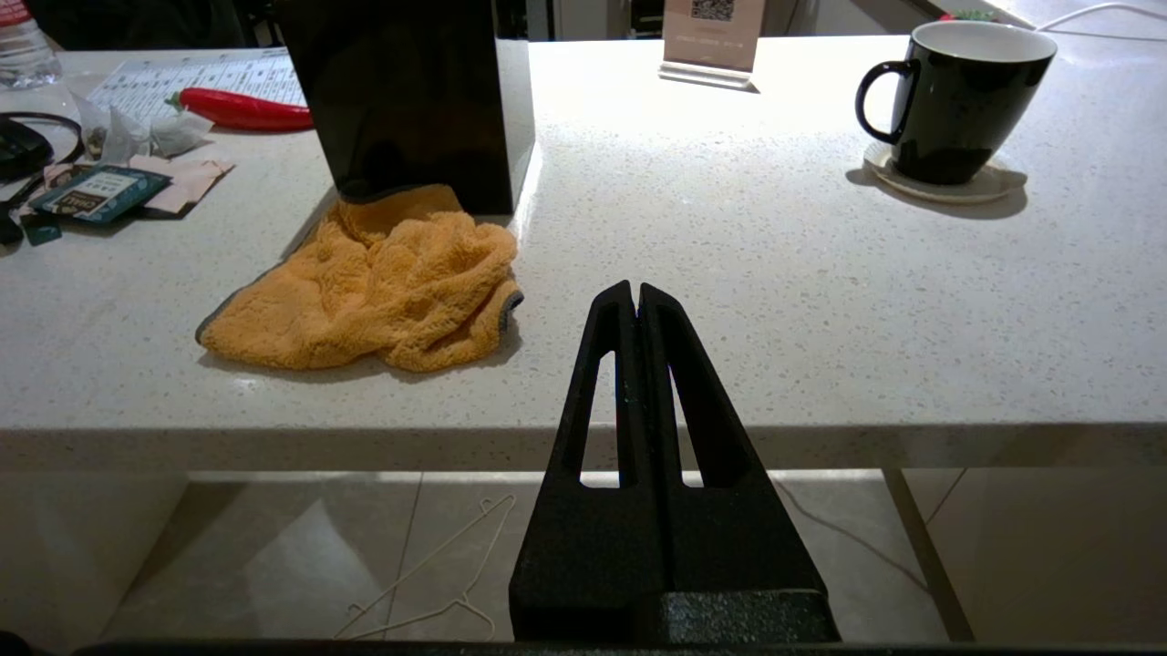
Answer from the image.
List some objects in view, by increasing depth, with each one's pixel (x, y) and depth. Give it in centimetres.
1. orange cloth: [409, 279]; 36.3 cm
2. black box: [399, 94]; 38.9 cm
3. black mug: [965, 86]; 40.6 cm
4. teal packet: [99, 194]; 45.8 cm
5. white coaster: [996, 179]; 46.8 cm
6. red chili pepper: [227, 109]; 56.6 cm

